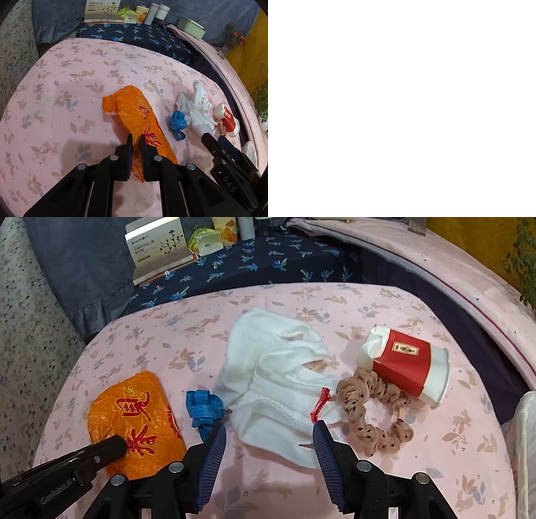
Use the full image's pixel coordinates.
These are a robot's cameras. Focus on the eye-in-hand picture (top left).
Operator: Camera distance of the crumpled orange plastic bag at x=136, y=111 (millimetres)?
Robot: Roughly 122 mm
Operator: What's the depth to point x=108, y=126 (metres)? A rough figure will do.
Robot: Roughly 0.15 m
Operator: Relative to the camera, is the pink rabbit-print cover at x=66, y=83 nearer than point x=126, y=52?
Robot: Yep
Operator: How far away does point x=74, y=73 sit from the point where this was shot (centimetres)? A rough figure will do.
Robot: Roughly 19 cm
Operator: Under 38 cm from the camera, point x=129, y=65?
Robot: Yep
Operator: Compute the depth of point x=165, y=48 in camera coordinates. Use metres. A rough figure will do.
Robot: Roughly 0.47 m
